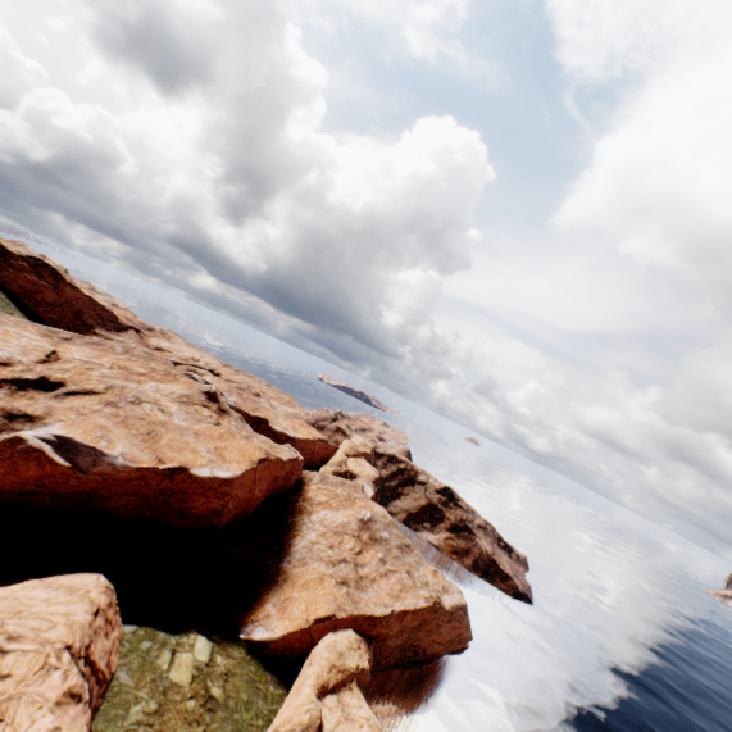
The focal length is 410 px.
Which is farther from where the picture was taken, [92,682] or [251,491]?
[251,491]

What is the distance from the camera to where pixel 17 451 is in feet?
79.6

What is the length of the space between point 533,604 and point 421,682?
130 ft

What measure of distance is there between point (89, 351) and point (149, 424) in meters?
21.5

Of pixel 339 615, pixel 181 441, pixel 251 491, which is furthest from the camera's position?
pixel 251 491

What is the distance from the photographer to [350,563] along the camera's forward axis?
4271 cm

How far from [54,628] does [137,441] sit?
56.7 ft

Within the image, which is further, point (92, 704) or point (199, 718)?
point (199, 718)

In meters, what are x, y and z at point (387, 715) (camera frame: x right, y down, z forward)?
(1.67, 28.26, 34.12)

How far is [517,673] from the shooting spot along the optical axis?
4876 centimetres

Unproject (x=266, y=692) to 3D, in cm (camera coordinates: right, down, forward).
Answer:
(-701, 2271, 2902)

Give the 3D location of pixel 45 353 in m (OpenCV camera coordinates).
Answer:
(-33.69, -1.30, 41.96)

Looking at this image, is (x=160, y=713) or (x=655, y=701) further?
(x=655, y=701)

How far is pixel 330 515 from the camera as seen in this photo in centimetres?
5173

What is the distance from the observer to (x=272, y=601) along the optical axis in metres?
35.4

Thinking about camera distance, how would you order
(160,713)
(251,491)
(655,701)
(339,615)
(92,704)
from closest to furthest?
(92,704) < (160,713) < (339,615) < (251,491) < (655,701)

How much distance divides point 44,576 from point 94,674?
282 inches

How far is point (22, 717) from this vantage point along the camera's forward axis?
15147 mm

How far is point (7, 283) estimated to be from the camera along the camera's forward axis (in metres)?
56.8

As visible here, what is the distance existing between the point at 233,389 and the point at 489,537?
177 ft

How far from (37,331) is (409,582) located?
51.1m

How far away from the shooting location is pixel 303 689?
27.4 m

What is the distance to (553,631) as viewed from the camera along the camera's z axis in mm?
64122
